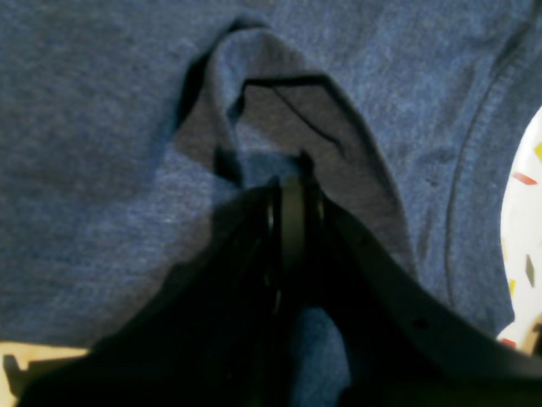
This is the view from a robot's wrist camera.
I'd like the distance from the camera to the surface at (146, 272). (Unit: cm)
9.3 centimeters
Identify the one closer to the camera: the surface at (4, 292) or the surface at (422, 332).
The surface at (422, 332)
Need depth of the surface at (294, 226) from the camera. (Unit: cm)
9.6 centimeters
Find the real distance, not the image one, between the surface at (158, 220) and the surface at (139, 242). (Unit: cm)
0.8 centimeters
the depth at the surface at (60, 307) in cm?
8.7 centimeters
So how far away from us is the surface at (139, 242) in this picture in cm?
9.3 centimeters
What's the camera's distance to the surface at (158, 220) in cm?
9.6 centimeters
